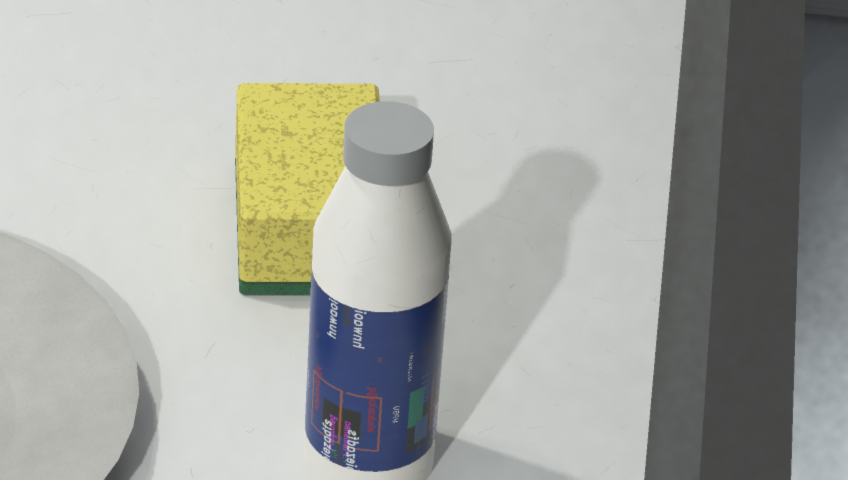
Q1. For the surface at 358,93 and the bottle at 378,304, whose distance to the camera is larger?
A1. the surface at 358,93

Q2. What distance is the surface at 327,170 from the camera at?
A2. 112.9cm

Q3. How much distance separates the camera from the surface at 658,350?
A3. 107.6cm

